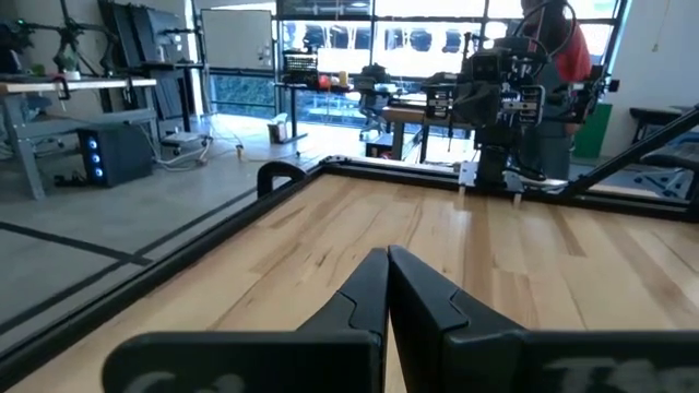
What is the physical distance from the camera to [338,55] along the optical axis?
4074 mm

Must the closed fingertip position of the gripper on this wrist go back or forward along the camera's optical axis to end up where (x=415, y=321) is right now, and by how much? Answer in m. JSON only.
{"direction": "back", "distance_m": 0.036}

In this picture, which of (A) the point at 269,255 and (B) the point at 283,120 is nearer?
(A) the point at 269,255

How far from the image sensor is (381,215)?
0.604m

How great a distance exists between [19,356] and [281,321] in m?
0.208

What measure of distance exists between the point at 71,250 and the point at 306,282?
2.237 meters

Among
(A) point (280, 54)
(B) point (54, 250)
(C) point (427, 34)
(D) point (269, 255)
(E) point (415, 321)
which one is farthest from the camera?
(A) point (280, 54)

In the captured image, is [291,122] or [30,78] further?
[291,122]

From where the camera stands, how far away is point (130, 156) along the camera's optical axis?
10.112 feet

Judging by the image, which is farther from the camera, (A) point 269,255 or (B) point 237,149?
(B) point 237,149

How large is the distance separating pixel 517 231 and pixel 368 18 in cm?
388.7

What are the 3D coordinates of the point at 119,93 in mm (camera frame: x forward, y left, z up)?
(3494, 2327, 1066)

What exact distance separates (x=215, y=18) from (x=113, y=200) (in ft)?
9.166

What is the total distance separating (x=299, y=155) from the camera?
3.920 m

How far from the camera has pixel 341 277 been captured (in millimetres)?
427

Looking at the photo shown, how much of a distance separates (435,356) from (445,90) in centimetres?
58.2

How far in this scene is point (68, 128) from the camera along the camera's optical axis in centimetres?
275.9

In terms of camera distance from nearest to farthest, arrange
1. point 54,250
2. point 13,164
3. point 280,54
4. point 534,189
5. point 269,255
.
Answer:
point 269,255
point 534,189
point 54,250
point 13,164
point 280,54

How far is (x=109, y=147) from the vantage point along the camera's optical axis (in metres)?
2.880

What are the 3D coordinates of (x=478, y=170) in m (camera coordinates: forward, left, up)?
(0.724, -0.258, 0.060)

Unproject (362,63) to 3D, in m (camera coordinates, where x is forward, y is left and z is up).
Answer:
(4.046, -0.102, 1.562)

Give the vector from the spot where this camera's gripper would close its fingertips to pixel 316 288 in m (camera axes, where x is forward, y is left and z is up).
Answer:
(0.296, 0.052, -0.082)

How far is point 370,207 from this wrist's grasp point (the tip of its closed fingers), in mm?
524

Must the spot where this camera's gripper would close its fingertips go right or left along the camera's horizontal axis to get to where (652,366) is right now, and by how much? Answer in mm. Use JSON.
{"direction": "right", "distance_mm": 20}

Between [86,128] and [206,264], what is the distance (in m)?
3.104

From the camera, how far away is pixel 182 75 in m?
4.074

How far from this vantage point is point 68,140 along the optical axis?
3.114 metres
